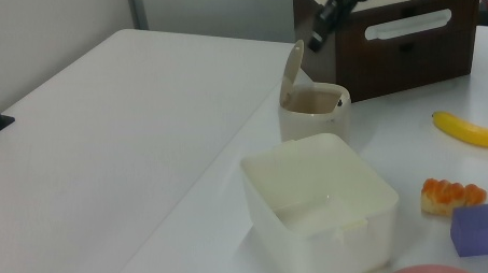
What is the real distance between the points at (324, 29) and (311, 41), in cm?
6.6
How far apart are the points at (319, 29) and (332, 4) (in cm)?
5.4
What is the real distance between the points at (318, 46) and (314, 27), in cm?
5.3
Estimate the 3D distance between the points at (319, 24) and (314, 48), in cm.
7.4
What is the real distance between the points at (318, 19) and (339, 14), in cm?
4.3
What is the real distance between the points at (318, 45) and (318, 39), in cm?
1.6
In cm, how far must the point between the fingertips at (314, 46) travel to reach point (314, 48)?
1.5
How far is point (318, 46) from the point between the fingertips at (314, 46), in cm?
1.5
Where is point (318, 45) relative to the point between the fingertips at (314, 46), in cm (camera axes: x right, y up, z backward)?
0.7, -0.1, 1.4
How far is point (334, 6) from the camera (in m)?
1.057
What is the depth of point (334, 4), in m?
1.057
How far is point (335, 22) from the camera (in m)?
1.094
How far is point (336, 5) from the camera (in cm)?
105.2
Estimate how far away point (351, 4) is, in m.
1.093
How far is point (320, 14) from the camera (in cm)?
105.3
